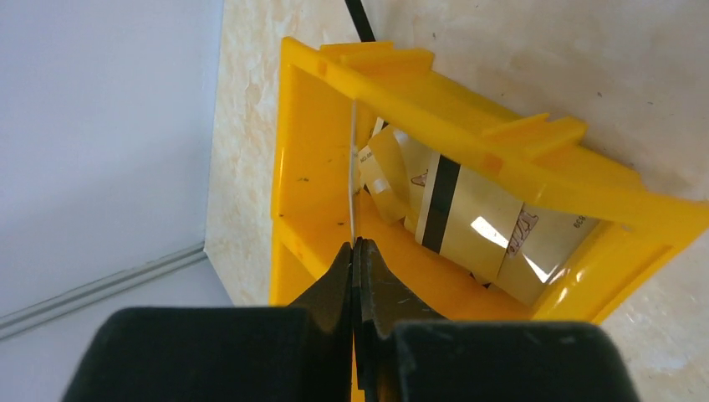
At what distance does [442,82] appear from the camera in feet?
0.637

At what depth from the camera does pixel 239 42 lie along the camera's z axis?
0.369m

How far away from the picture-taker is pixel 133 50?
0.383 m

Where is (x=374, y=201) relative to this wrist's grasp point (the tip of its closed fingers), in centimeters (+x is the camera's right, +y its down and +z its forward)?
(1.0, -1.9, 9.8)

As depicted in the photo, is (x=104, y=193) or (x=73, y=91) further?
(x=104, y=193)

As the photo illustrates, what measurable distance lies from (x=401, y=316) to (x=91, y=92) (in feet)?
1.511

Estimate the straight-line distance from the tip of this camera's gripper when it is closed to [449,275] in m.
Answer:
0.091

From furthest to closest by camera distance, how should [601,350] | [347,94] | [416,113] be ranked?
[347,94]
[416,113]
[601,350]

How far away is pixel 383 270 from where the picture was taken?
0.106 meters

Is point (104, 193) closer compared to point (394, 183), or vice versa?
point (394, 183)

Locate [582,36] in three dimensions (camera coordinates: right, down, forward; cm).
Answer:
(9.3, -6.9, 15.0)

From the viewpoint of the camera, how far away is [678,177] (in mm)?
140

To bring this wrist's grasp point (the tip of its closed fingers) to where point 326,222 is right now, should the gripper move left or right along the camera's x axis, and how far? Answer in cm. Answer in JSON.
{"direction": "left", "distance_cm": 2.2}

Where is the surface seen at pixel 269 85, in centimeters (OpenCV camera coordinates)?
(-8.9, -11.2, 35.1)

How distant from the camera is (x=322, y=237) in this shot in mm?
228

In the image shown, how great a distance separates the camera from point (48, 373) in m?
0.582

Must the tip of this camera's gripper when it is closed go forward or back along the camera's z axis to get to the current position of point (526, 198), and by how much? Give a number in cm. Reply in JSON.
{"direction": "back", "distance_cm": 4.1}

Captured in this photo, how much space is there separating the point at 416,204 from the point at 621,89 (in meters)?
0.115

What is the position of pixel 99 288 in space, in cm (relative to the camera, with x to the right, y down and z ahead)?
(-48.3, 16.1, 66.0)

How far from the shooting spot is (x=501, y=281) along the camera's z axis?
201mm

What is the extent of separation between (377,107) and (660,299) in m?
0.150

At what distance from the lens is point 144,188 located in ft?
1.797

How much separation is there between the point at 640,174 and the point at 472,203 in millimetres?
74

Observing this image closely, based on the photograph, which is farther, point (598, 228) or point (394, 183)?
point (394, 183)

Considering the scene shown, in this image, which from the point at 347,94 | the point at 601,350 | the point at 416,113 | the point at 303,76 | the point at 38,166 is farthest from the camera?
the point at 38,166

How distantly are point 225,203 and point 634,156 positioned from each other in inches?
20.55

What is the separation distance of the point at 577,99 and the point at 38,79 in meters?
0.461
